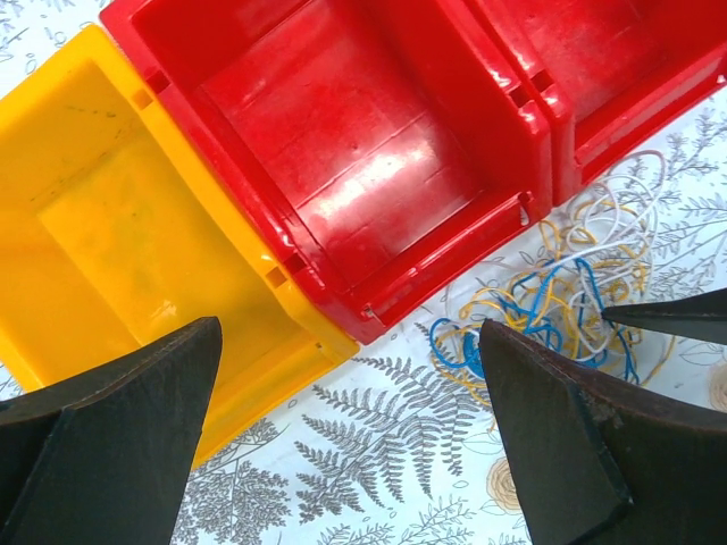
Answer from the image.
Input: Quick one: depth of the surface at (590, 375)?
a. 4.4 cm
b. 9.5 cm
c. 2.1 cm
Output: b.
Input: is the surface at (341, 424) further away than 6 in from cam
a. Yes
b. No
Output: a.
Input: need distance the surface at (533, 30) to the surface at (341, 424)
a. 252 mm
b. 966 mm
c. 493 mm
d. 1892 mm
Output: a.
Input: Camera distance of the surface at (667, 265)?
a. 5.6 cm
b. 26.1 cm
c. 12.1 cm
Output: b.
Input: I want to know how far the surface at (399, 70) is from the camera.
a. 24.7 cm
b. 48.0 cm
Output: a.
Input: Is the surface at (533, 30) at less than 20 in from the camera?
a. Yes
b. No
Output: a.
